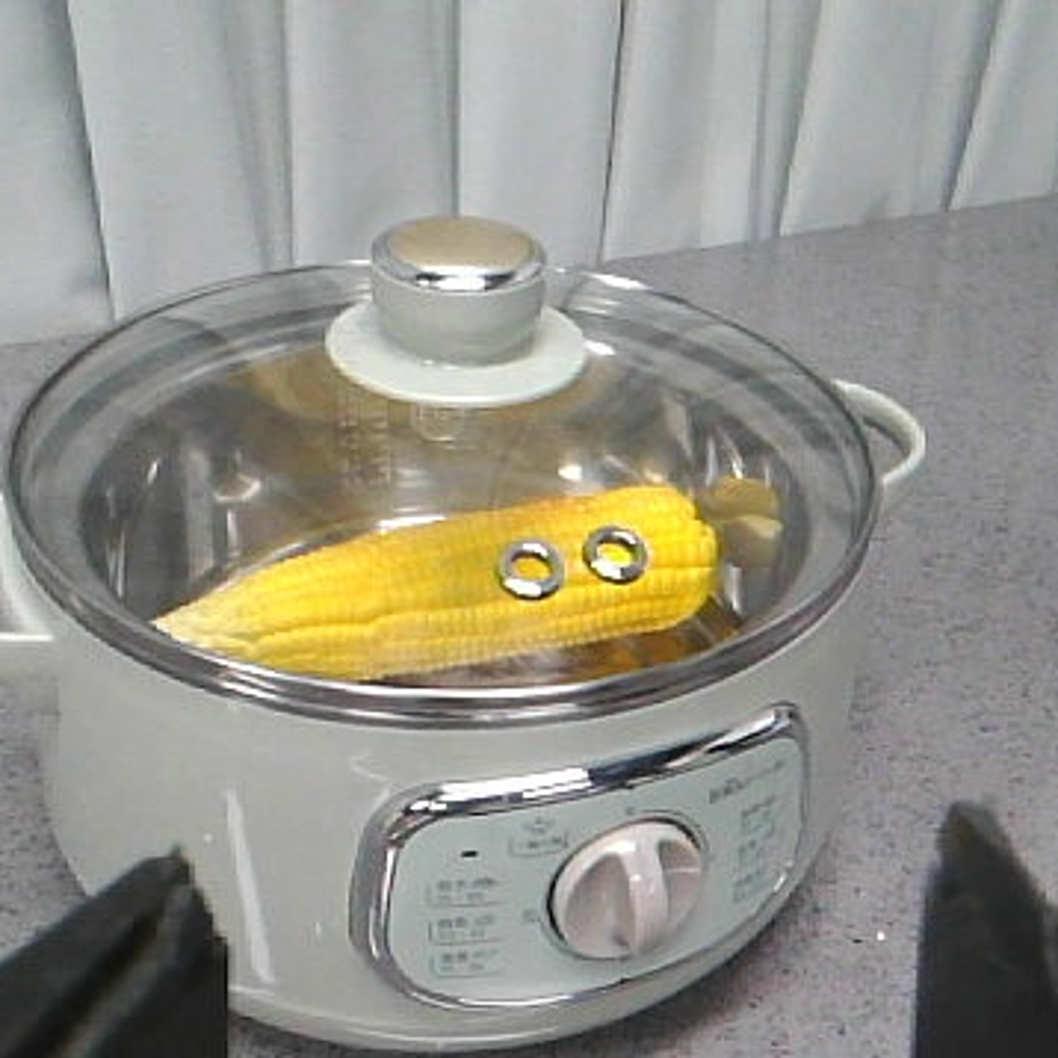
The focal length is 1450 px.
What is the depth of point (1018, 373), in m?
0.781
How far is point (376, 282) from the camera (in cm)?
36.9
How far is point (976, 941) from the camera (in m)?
0.106
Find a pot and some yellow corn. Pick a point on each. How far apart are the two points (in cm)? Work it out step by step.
Pot: pixel (518, 790), depth ≈ 32.7 cm
Yellow corn: pixel (412, 598), depth ≈ 43.4 cm
Offset across the image ≈ 6.1 cm
Depth offset = 43.4 − 32.7 = 10.7 cm
Total distance = √(offset across the image² + depth offset²) = √(6.1² + 10.7²) = 12.3 cm
